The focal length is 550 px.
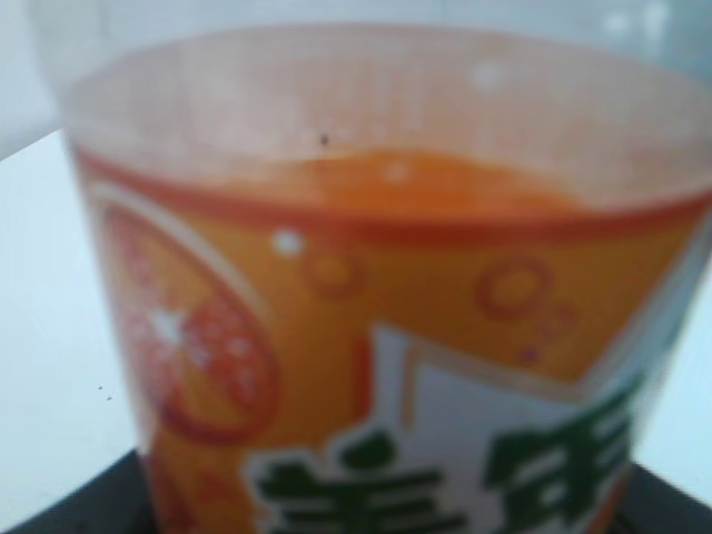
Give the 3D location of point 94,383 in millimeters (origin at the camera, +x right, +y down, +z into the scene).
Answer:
(-109, 56, 230)

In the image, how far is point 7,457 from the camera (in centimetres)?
19.6

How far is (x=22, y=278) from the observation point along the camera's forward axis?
11.72 inches

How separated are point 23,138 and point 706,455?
1.834 feet

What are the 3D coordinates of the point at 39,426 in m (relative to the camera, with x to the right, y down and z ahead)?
(-0.120, 0.067, 0.209)

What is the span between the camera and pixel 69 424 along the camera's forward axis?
8.29 inches

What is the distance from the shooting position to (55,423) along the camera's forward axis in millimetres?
211

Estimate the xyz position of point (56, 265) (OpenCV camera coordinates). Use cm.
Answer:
(-16.8, 0.9, 30.9)

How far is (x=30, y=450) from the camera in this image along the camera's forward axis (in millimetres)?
200

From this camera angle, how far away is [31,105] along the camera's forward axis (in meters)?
0.503

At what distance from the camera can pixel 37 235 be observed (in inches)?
13.34

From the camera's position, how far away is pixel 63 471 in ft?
0.630

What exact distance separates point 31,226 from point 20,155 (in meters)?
0.140

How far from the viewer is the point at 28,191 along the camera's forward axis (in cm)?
39.2
